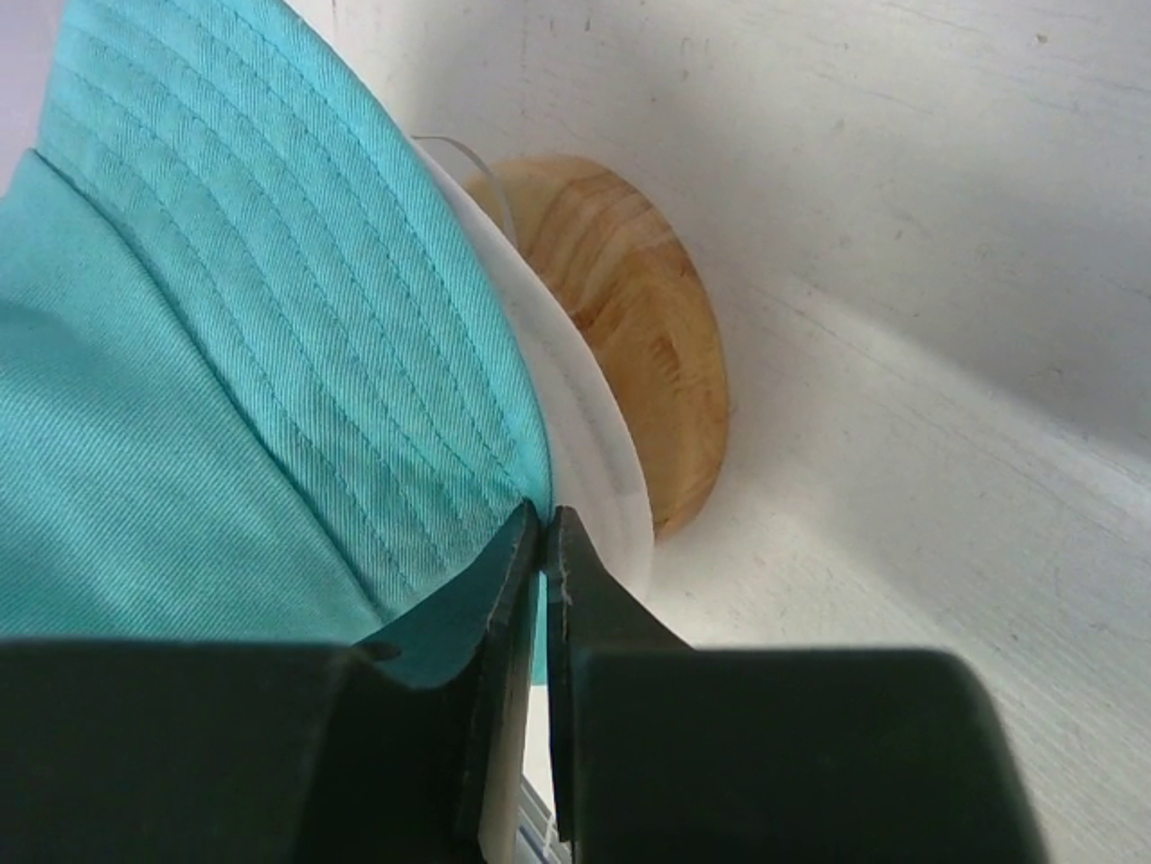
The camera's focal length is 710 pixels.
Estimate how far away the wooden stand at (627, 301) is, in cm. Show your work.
True size ≈ 11.9 cm
Opposite edges: (558, 157), (714, 481)
Size in pixels = √((714 - 558)² + (481 - 157)²) = 360 px
Distance = focal length · true size / size in pixels = 710 · 11.9 / 360 = 23.5 cm
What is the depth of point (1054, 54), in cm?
13.1
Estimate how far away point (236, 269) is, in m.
0.17
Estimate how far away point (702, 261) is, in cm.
21.3
